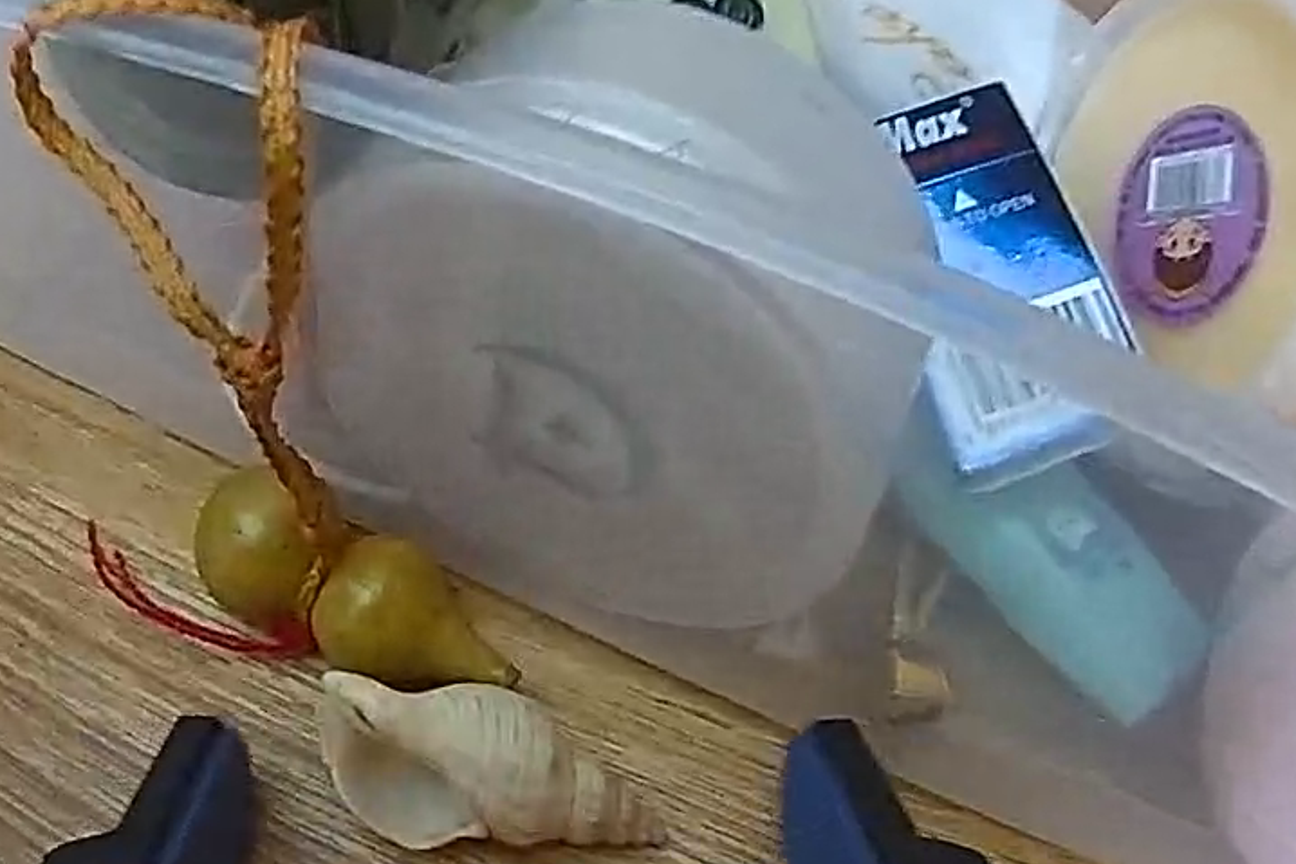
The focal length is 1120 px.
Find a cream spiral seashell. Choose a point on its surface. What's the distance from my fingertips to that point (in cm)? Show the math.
Where the fingertips would meet: pixel (518, 778), depth ≈ 12.9 cm
Cream spiral seashell: pixel (452, 765), depth ≈ 11.5 cm
Ahead = object depth − fingertip depth = 11.5 − 12.9 = -1.4 cm
Right of the fingertips ≈ -0.7 cm
Down from the fingertips ≈ -0.6 cm
Straight-line distance = √(ahead² + right² + down²) = √((-1.4)² + (-0.7)² + (-0.6)²) = 1.7 cm
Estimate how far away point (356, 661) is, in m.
0.125
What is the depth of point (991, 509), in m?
0.083
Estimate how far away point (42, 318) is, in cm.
14.5
